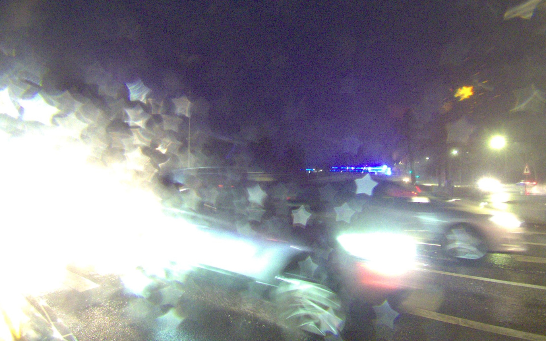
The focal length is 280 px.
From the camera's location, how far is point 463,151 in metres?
33.4

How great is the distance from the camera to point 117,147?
197 feet

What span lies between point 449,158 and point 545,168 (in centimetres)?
1650

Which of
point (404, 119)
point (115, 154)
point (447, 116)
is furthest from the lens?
point (115, 154)

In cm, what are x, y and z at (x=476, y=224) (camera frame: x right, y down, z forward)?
(341, 88, 465)

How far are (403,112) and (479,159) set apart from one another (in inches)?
490

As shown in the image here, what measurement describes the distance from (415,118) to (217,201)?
103ft

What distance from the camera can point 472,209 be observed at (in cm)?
478

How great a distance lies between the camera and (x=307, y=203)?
3737 millimetres

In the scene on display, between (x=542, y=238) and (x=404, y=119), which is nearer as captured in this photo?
(x=542, y=238)

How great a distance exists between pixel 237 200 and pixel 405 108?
29830mm

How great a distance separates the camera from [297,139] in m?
41.8

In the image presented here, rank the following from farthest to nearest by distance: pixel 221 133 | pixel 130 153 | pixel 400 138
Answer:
pixel 130 153, pixel 221 133, pixel 400 138

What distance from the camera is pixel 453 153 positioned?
109 feet

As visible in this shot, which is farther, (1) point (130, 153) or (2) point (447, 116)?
(1) point (130, 153)

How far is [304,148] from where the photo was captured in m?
42.0

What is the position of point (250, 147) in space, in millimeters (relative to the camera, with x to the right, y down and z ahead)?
(-2743, -3363, 43968)

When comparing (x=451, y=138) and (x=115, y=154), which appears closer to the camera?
(x=451, y=138)

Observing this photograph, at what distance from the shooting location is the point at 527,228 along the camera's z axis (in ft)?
28.0

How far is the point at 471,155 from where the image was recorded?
110ft

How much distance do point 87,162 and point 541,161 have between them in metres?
74.7

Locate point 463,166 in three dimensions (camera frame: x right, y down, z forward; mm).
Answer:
(22485, -390, 32669)

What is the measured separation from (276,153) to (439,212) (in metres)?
32.5
